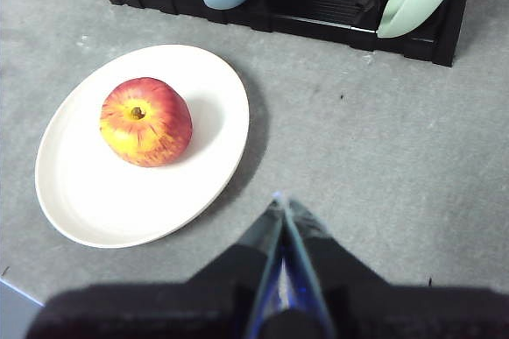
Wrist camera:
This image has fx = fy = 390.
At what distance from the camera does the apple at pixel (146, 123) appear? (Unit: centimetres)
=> 30.8 cm.
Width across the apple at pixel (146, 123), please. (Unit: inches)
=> 2.9 in.
